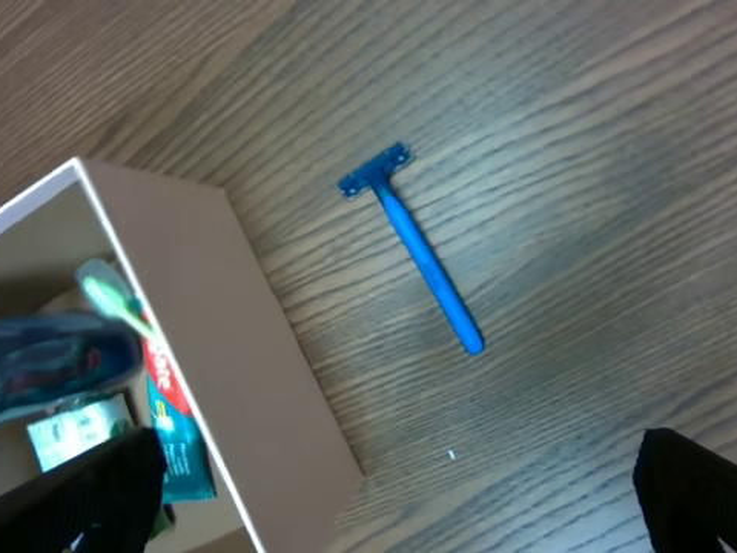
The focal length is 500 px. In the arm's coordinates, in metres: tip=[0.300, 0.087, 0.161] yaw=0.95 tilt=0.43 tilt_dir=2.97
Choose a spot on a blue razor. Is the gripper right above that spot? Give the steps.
Blue razor: pixel (412, 245)
Spot straight below the gripper: (456, 331)
Error right in the picture ≈ -0.022 m
Error up in the picture ≈ 0.043 m
Picture right, in the arm's axes = (cos(yaw), sin(yaw)) = (cos(0.95), sin(0.95)) = (0.582, 0.813)
Picture up, in the arm's axes = (-sin(yaw), cos(yaw)) = (-0.813, 0.582)
Move = error right × picture right + error up × picture up = -0.022 × (0.582, 0.813) + 0.043 × (-0.813, 0.582) = (-0.048, 0.007) m
Target = tip + move = (0.300, 0.087) + (-0.048, 0.007) = (0.252, 0.094) m
Distance to move = √((-0.048)² + 0.007²) = 0.049 m
Lined up (within 0.02 m)? 0.049 ≥ 0.02, so no
